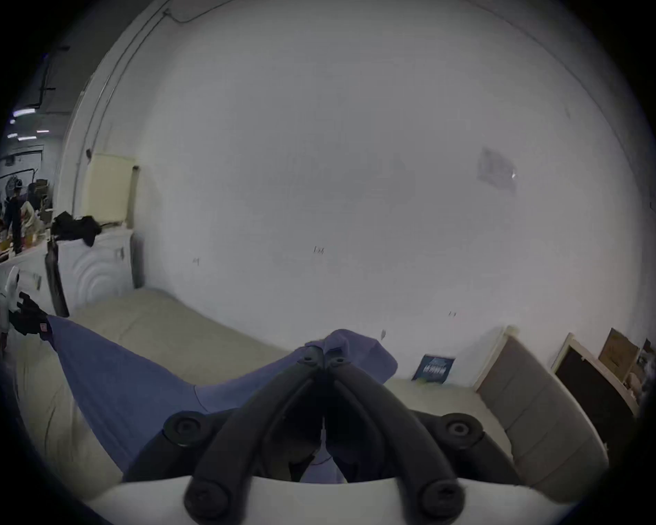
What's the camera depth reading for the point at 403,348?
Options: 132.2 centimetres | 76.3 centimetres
76.3 centimetres
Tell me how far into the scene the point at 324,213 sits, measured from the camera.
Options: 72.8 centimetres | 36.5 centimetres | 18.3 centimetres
72.8 centimetres
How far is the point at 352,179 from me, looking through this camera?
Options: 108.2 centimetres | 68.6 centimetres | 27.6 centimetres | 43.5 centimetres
68.6 centimetres
